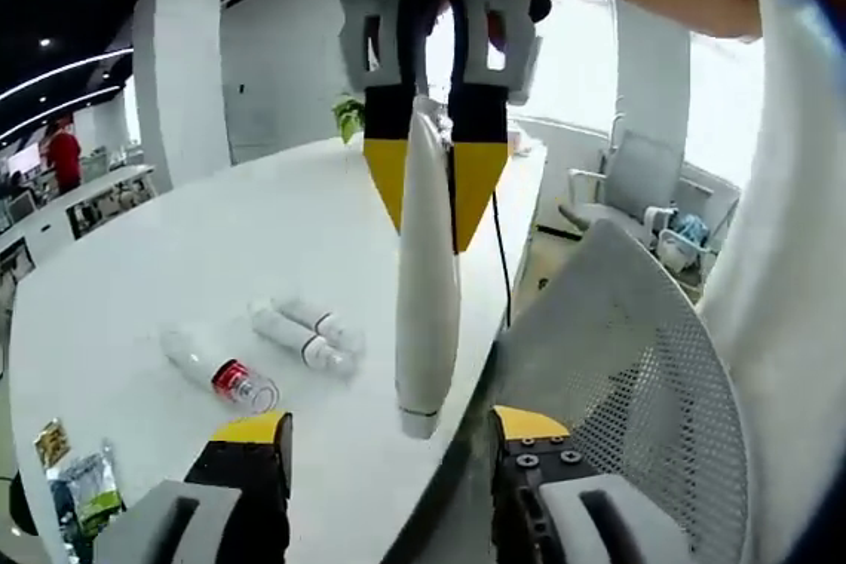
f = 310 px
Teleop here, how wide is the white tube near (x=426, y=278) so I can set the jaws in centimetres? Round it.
2
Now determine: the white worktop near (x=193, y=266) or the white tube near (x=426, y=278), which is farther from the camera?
white worktop
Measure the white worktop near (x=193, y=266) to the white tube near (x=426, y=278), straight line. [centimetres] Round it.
50
